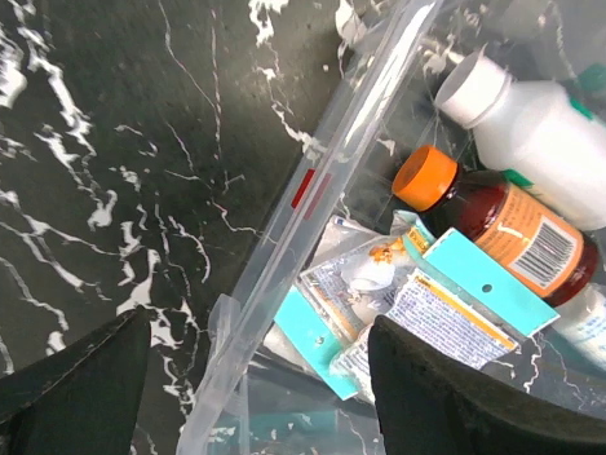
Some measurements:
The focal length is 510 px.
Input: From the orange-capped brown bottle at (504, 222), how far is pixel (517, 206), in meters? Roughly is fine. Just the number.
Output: 0.01
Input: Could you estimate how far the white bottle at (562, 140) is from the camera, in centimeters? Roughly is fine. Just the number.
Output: 24
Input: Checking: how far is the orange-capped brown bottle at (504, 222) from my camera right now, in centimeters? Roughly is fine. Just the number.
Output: 24
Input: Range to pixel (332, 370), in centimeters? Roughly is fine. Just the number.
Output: 26
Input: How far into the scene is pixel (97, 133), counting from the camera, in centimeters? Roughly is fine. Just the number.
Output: 25
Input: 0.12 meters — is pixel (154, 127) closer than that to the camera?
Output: No.
